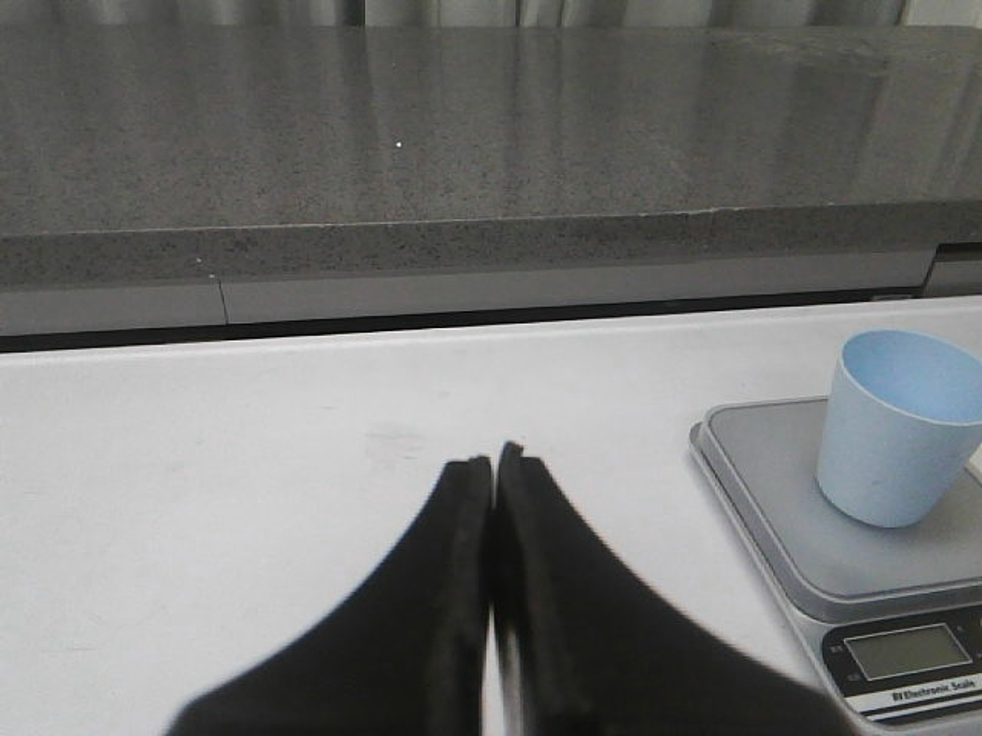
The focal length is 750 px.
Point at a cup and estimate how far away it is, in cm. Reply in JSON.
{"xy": [901, 433], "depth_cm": 34.5}
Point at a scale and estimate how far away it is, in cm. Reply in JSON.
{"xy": [881, 604], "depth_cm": 36.3}
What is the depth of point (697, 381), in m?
0.558
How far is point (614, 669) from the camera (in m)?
0.064
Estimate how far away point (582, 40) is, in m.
1.018
